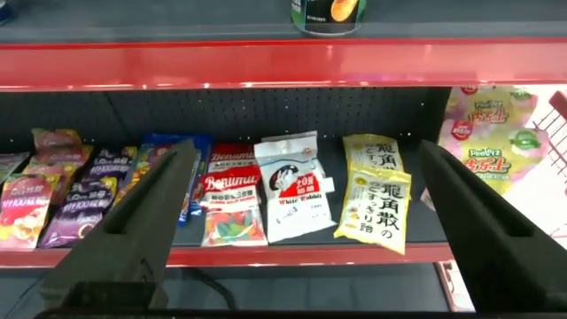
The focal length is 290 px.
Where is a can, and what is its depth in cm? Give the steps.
Pixel: (325, 18)
Endpoints: (291, 18), (361, 18)
Span in pixels = 361 - 291 = 70 px
Actual span ~ 6.0 cm
Distance = focal length * actual span / span in pixels = 290 * 6.0 / 70 = 24.9 cm
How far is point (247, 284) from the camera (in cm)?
89.2
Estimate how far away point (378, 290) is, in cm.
87.9
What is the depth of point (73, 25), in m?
0.27
